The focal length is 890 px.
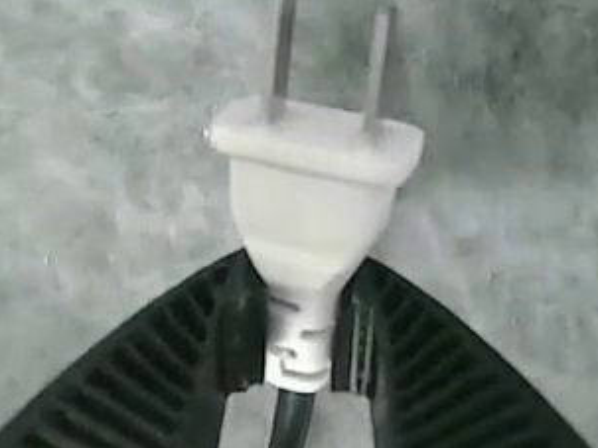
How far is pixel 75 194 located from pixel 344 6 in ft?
0.18

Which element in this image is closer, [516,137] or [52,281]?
[516,137]

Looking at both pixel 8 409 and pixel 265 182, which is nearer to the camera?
pixel 265 182

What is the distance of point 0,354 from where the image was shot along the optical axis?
0.16m

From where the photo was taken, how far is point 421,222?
5.66 inches

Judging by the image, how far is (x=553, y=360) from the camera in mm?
156

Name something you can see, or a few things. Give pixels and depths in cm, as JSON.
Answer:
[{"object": "two-prong plug", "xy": [314, 162], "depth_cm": 11.2}]

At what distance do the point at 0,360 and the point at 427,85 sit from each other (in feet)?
0.30

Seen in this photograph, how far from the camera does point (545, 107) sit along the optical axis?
132mm

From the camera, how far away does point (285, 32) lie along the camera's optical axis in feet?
0.42

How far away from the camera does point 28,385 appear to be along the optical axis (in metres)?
0.17

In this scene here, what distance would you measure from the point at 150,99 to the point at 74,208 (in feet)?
0.08

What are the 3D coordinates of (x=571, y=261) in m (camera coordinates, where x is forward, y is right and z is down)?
(0.145, 0.045, 0.006)

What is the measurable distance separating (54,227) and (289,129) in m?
0.06

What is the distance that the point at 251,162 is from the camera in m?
0.12

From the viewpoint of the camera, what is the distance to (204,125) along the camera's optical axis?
138 millimetres

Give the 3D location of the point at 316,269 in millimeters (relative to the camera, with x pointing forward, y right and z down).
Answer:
(120, 2, 6)

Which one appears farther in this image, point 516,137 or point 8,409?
point 8,409
